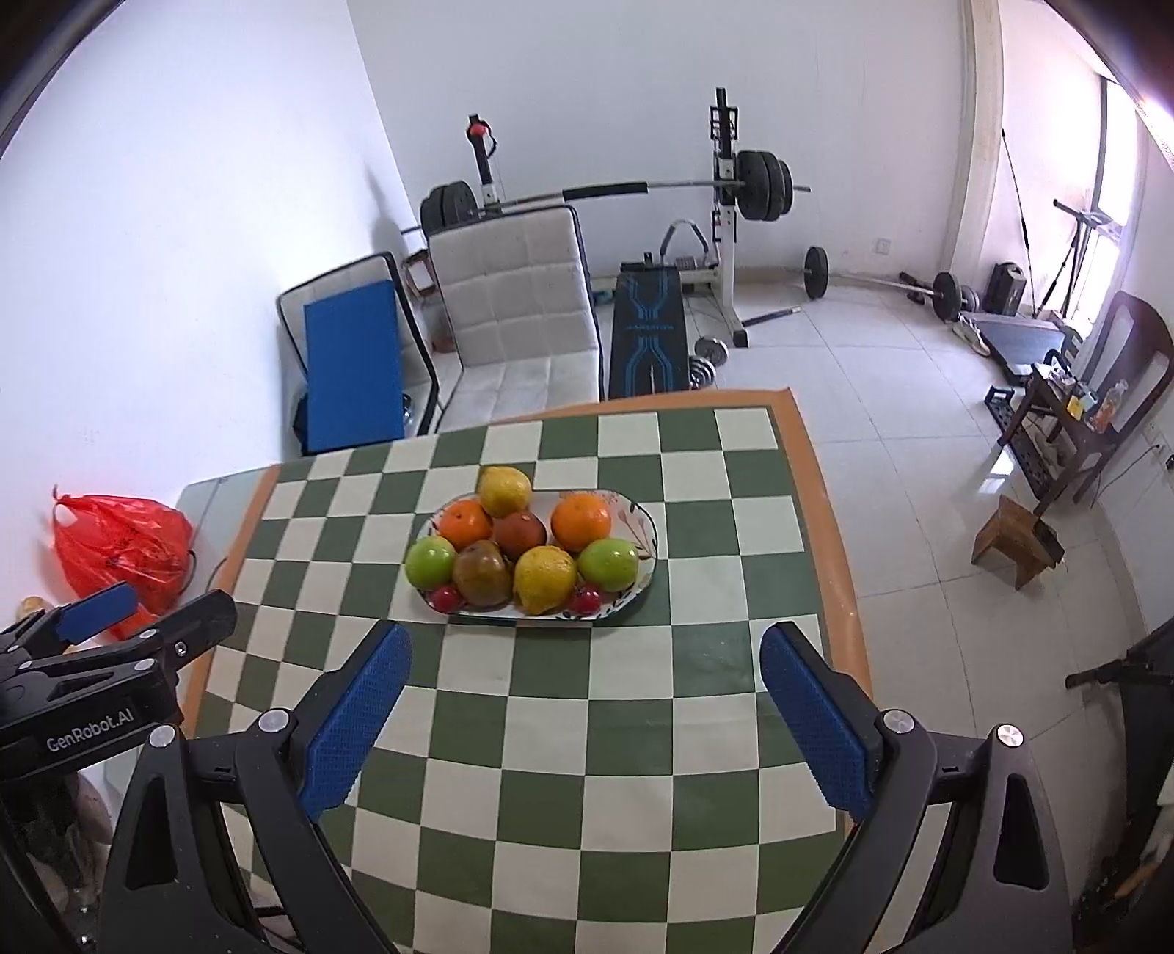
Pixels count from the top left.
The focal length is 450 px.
Question: Please say whether the brown pear near (481, 574) is narrow enough for gripper fingers that open to 1 inch.
(A) Yes (B) No
Answer: (B)

Question: How should the brown pear near (481, 574) be displaced, using the camera's left/right, up/down and forward/back directions, so that it sits where the oval patterned plate near (646, 533) is?
(A) left: 6.5 inches; down: 1.5 inches; forward: 1.9 inches (B) left: 6.5 inches; up: 1.5 inches; forward: 1.9 inches (C) right: 6.5 inches; up: 1.5 inches; forward: 1.9 inches (D) right: 6.5 inches; down: 1.5 inches; forward: 1.9 inches
Answer: (C)

